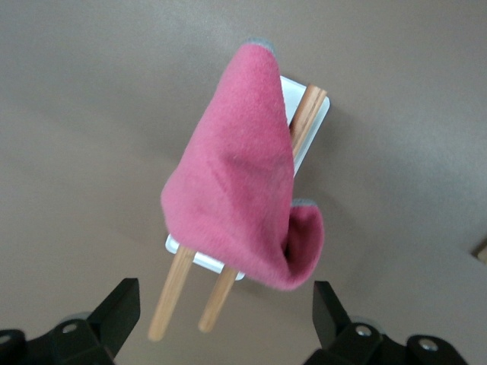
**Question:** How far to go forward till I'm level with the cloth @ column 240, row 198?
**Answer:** 1.9 centimeters

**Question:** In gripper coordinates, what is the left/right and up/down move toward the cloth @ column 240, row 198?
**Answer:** Right 0.7 centimeters, up 5.3 centimeters

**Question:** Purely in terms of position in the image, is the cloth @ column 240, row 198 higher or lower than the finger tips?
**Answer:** Higher

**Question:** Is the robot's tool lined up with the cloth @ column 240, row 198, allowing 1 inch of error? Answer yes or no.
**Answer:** No

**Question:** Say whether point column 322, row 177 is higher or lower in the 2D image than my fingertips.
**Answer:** Higher

